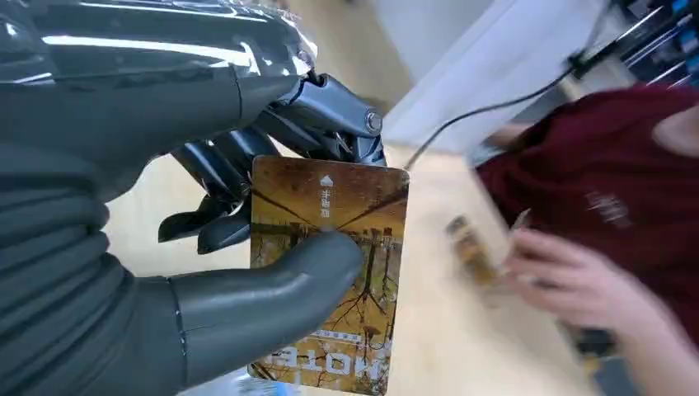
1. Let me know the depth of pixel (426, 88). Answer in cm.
39.3 cm
